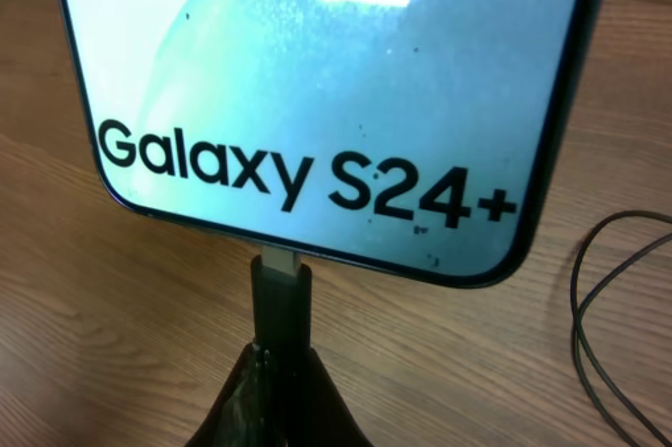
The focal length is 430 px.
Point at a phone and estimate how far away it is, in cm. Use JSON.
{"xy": [326, 112], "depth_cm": 5.9}
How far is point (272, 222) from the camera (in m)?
0.069
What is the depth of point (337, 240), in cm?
6.6
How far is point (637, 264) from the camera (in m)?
0.364
